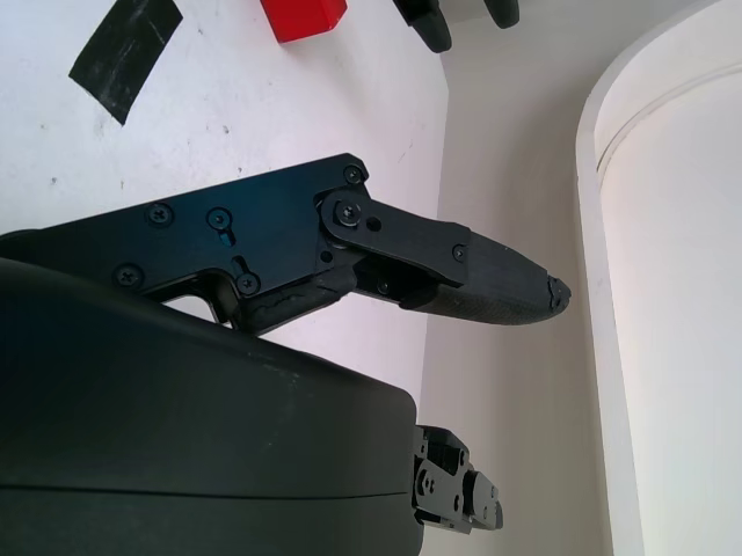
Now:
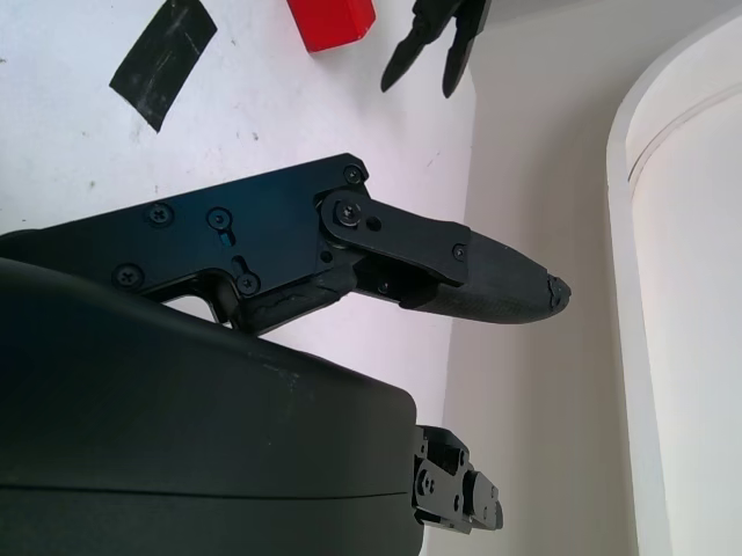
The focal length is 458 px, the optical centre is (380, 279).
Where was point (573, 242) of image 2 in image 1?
[545, 232]
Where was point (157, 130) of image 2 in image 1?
[121, 123]
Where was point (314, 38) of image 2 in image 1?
[284, 28]
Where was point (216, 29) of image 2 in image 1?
[181, 18]
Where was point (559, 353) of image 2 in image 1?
[533, 342]
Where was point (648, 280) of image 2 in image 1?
[617, 268]
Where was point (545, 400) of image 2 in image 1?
[520, 387]
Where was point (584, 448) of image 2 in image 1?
[559, 433]
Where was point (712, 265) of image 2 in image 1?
[677, 253]
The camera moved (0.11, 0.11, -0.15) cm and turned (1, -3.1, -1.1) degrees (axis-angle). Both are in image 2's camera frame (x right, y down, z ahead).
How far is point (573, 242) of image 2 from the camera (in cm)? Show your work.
In image 1: (545, 232)
Lens distortion: small
Corrected for the turn = (545, 232) rotated by (-1, 3.1, 1.1) degrees = (574, 243)
Disparity in x = 574 − 573 = 1 px, too small to triangulate
Estimated depth ≈ 68.8 cm
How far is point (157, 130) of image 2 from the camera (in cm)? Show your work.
In image 1: (121, 123)
Lens distortion: small
Corrected for the turn = (121, 123) rotated by (-1, 3.1, 1.1) degrees = (157, 132)
Disparity in y = 132 − 130 = 2 px, too small to triangulate
Estimated depth ≈ 22.0 cm
